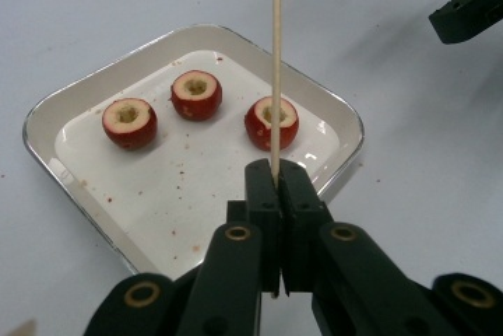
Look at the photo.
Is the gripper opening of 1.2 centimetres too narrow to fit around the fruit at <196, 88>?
Yes
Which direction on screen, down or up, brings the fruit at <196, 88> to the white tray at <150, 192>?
Down
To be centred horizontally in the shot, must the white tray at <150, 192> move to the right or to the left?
Right
